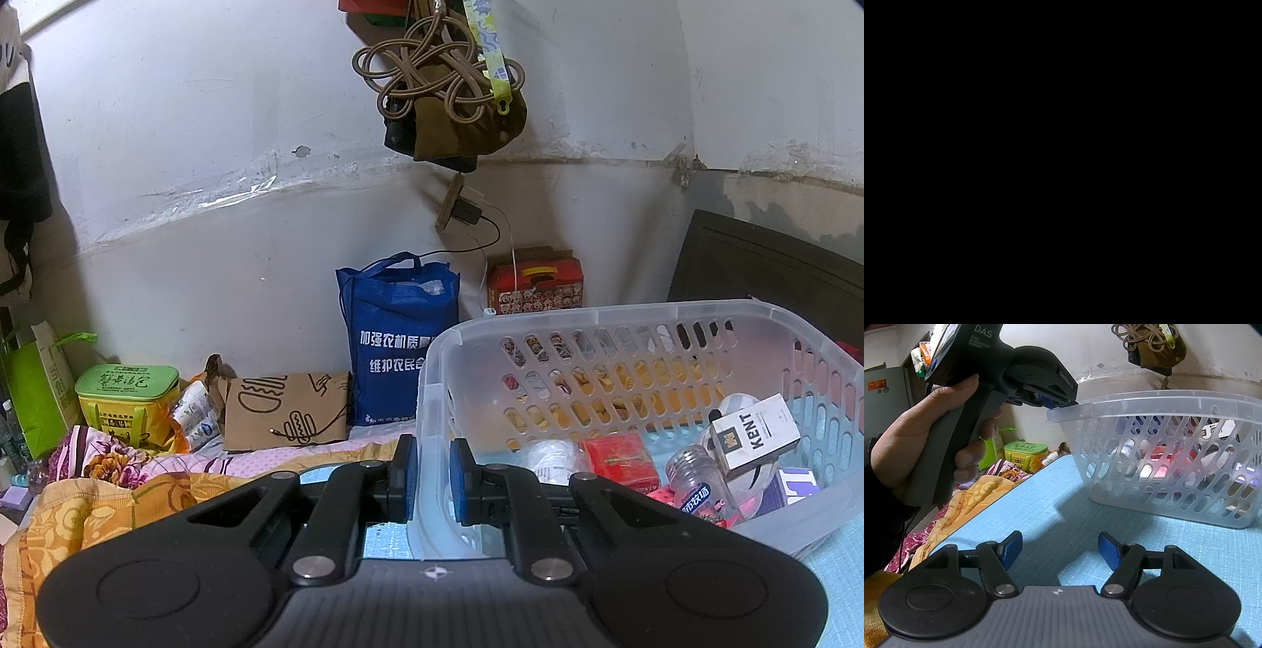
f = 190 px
Going straight from the orange patterned blanket near (973, 499) to the basket near (1163, 403) covers 36.1 inches.
The actual distance between the point at (1157, 420) and the blue mat near (1053, 503) is close to 7.2 inches.
A straight line from the point at (986, 551) to the point at (1193, 590) would be 3.7 inches long.
The distance of the point at (1104, 410) from the point at (1092, 382) is about 36.0 inches.
The blue mat near (1053, 503) and the orange patterned blanket near (973, 499) differ in depth, and the closer of them is the blue mat.
The depth of the point at (1092, 382) exceeds that of the point at (1124, 413) by 29.4 inches.
Relative to the camera, the basket near (1163, 403) sits at a depth of 4.6 inches.
